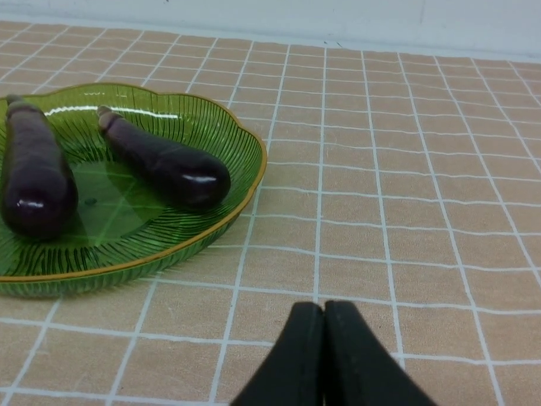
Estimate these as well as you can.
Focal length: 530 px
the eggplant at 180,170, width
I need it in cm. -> 3.6 cm
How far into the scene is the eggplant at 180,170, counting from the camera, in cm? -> 36.6 cm
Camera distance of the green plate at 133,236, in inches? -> 14.4 in
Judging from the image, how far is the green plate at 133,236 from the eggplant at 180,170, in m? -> 0.056 m
